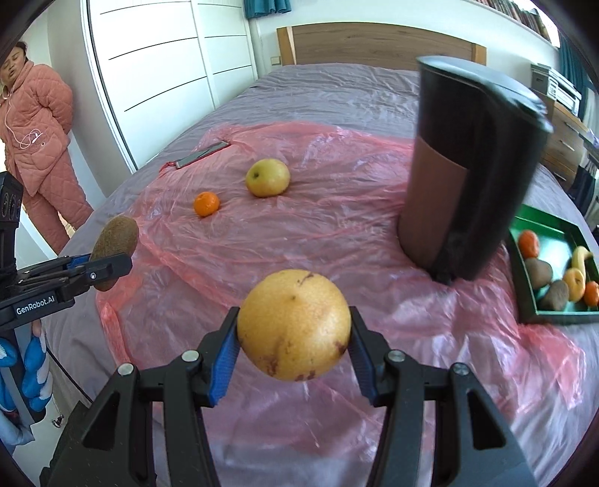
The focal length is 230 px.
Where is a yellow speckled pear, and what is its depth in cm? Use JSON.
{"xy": [293, 324], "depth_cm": 8.9}
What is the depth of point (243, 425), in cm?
15.3
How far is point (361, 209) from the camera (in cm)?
31.5
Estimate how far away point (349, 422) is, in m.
0.145
